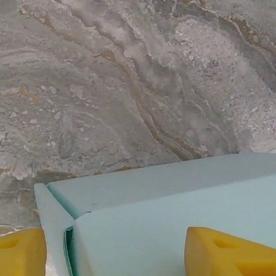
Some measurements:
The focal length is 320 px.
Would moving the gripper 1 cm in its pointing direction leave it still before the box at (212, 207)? yes
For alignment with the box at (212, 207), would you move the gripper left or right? right
